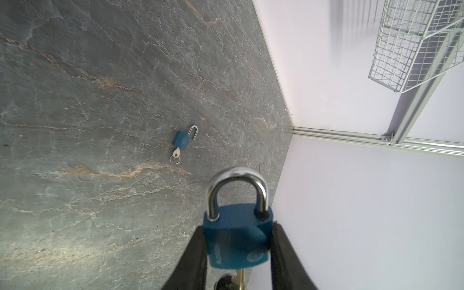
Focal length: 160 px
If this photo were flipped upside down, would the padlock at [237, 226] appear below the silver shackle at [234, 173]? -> no
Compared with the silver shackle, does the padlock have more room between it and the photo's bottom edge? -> no
